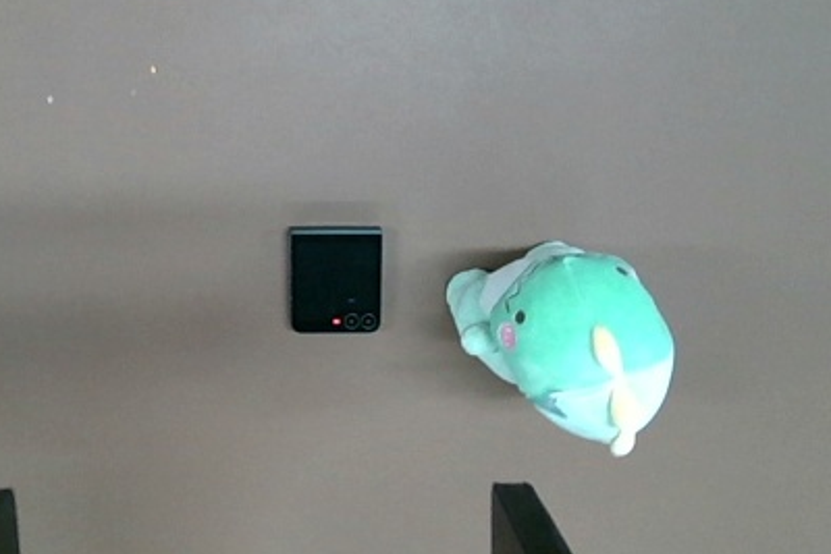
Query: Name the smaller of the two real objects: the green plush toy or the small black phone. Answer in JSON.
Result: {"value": "small black phone"}
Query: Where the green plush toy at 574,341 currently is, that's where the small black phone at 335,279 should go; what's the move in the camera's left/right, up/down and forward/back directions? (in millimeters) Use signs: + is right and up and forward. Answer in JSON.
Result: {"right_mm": 131, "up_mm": -21, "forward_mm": -166}
